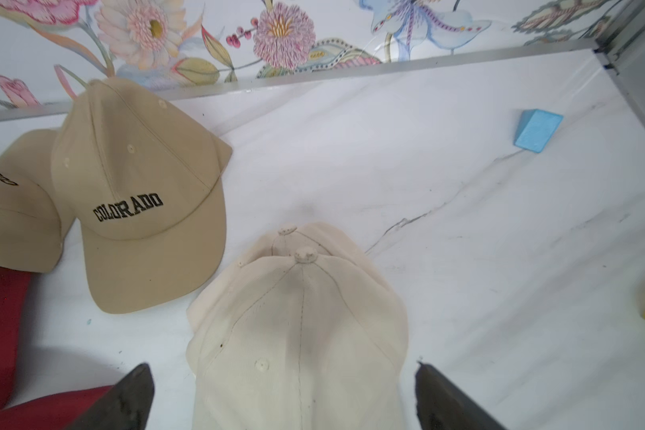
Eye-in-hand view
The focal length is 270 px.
To move the blue block near 540,122 farther from the frame's centre, would a left or right pan of the camera help? Left.
From the camera's view, which of the two is not the leftmost: the blue block near 540,122 or the tan cap near 138,163? The blue block.
Swiping the tan cap near 138,163 toward the gripper: left or right, from the camera's view? Right.
